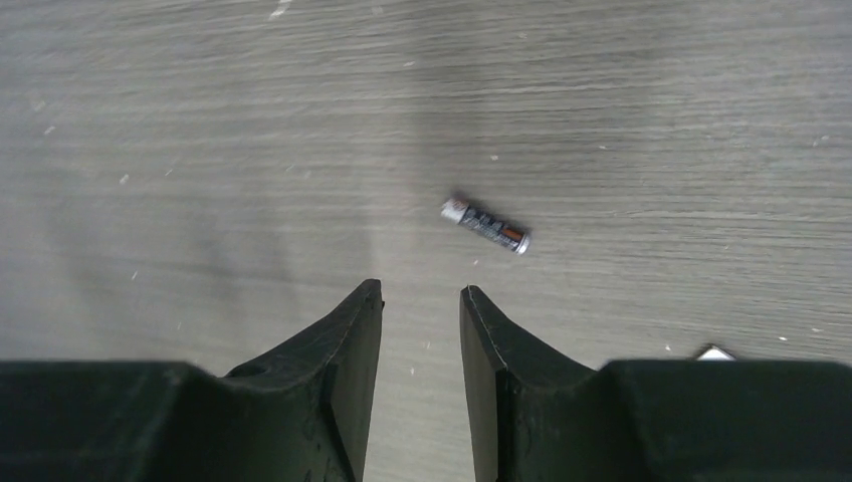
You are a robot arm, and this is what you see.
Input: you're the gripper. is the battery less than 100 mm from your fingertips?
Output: yes
